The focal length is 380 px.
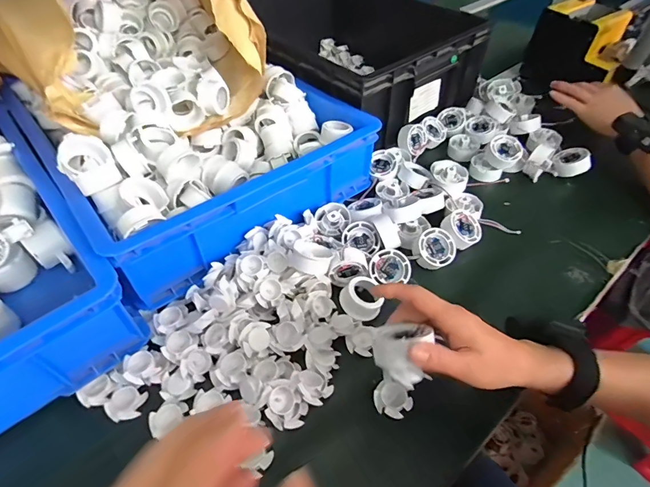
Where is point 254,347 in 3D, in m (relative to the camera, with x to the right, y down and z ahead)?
(-0.080, 0.118, 0.438)

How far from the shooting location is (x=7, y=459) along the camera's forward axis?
438 millimetres

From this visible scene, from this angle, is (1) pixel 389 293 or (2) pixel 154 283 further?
(2) pixel 154 283

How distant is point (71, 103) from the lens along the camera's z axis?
20.34 inches

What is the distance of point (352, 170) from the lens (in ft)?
2.01

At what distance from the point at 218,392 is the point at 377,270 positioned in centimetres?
24.2

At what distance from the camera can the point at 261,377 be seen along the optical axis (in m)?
0.43

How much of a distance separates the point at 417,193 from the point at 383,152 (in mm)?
98

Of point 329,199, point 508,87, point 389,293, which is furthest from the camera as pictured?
point 508,87

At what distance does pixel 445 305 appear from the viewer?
1.106 feet

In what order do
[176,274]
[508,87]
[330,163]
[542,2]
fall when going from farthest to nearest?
[542,2], [508,87], [330,163], [176,274]

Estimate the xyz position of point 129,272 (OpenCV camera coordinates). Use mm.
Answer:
(-220, 33, 434)

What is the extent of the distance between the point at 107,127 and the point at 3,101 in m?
0.34

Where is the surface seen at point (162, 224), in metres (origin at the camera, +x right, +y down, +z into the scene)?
(-0.186, -0.022, 0.441)

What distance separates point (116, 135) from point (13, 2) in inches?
13.02

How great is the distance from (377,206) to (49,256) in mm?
468

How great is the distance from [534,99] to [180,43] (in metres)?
0.72

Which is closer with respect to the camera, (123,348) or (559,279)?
(123,348)

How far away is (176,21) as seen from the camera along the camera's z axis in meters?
0.75

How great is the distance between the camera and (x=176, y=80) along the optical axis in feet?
2.02

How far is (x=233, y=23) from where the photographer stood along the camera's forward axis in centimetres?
57.4

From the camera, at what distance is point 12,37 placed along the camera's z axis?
0.59 meters

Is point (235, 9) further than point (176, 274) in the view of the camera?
Yes
